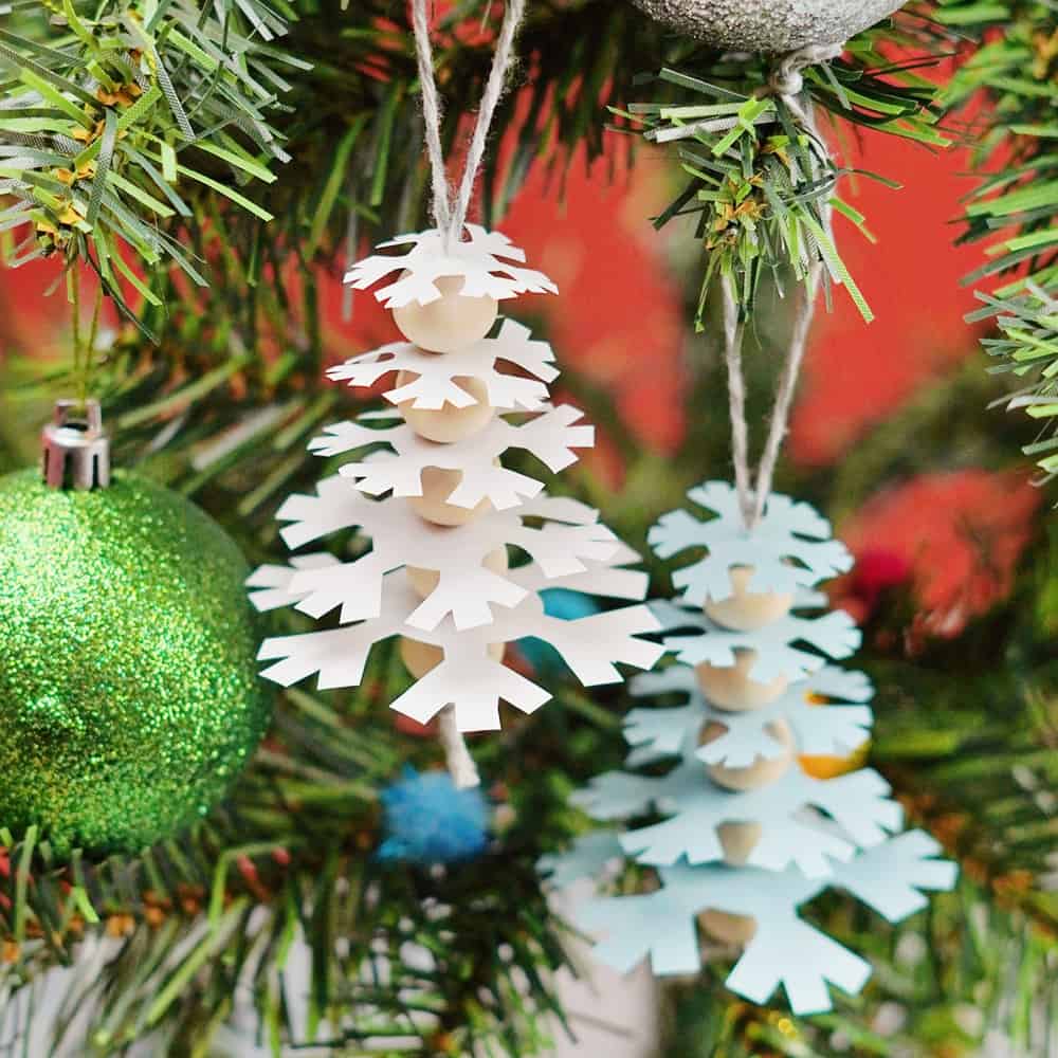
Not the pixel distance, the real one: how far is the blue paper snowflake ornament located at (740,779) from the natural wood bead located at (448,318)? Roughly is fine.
4 inches
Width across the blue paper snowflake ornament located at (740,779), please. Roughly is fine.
2 inches
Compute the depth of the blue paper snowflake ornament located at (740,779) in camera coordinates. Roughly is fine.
13 inches
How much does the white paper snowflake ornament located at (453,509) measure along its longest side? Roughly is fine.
3 inches
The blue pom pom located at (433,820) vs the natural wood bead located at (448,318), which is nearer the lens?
The natural wood bead
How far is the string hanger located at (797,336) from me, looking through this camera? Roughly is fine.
11 inches
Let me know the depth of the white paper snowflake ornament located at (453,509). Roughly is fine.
11 inches
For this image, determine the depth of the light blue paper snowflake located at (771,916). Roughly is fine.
12 inches
